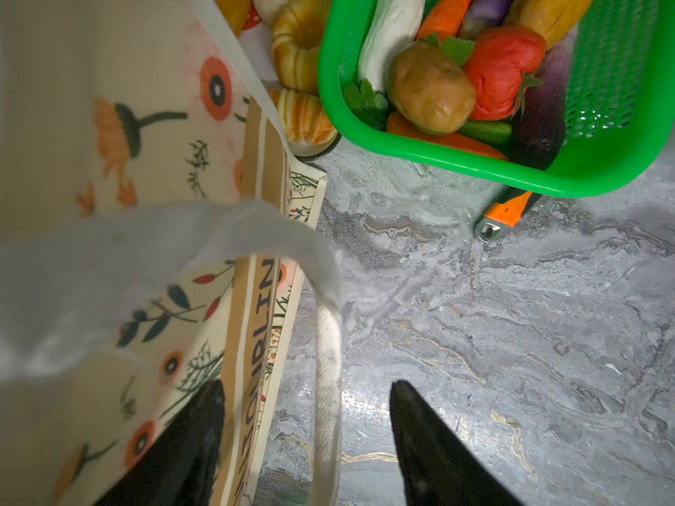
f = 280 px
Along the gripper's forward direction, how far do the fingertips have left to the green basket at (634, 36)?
About 0.214 m.
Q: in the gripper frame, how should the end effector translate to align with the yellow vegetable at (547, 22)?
0.219 m to the right and 0.135 m up.
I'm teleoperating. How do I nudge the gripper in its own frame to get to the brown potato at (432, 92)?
Estimate: 0.107 m to the right, 0.083 m up and 0.199 m forward.
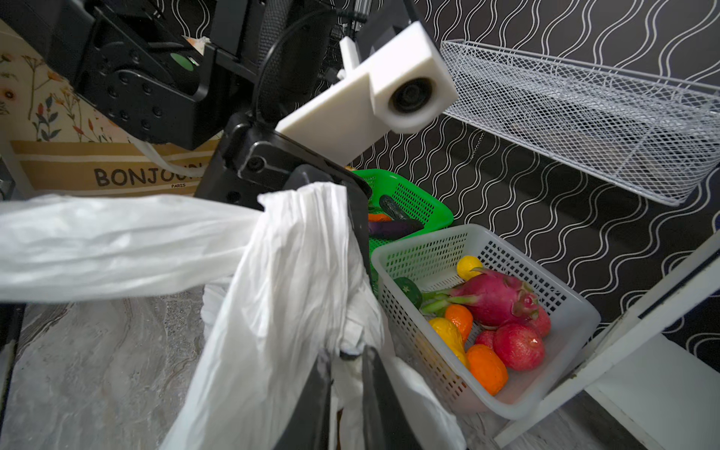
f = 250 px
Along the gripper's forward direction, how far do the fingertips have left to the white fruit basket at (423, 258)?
About 0.359 m.
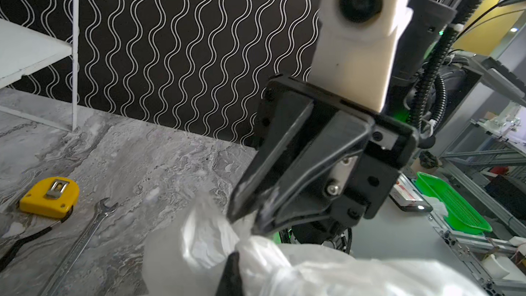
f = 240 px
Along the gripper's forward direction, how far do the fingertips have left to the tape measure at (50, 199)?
About 0.203 m.
